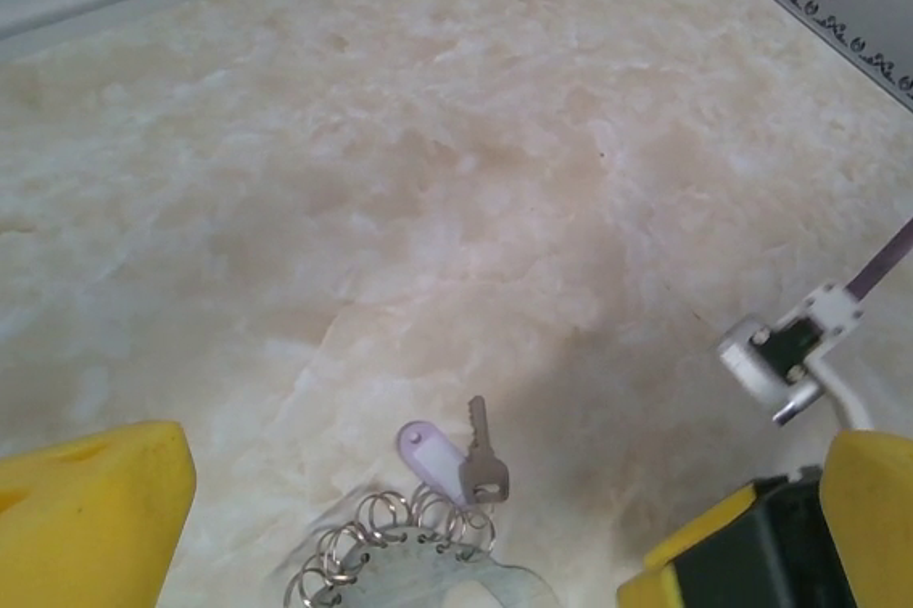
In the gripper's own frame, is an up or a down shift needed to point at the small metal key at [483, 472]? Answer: down
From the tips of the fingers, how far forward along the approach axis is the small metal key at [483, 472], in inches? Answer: 6.3
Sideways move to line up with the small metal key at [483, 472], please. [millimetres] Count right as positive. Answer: -12
